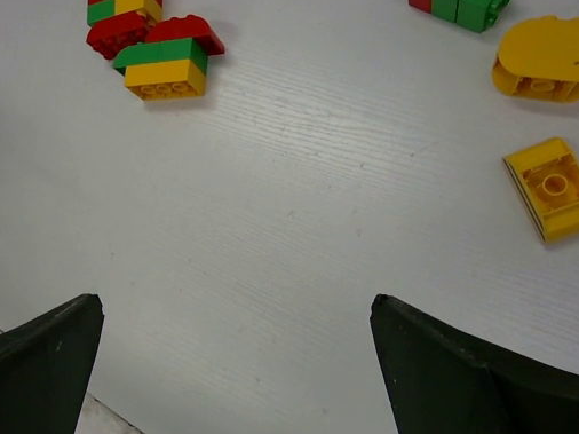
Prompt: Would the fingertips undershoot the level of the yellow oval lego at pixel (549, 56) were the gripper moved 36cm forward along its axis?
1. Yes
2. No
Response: 2

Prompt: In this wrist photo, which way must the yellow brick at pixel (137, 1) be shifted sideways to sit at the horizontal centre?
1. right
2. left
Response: 1

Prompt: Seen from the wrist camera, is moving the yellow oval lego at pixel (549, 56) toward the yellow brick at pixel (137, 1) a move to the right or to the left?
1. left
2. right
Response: 1

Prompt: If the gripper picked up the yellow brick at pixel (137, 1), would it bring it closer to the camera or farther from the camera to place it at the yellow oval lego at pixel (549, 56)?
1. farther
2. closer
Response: 2

